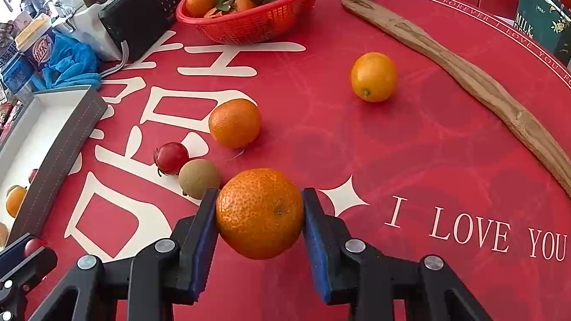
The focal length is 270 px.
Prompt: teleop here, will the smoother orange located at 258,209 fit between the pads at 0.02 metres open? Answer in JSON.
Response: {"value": false}

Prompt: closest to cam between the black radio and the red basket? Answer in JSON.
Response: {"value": "red basket"}

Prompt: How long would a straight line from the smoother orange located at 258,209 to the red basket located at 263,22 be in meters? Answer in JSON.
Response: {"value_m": 0.181}

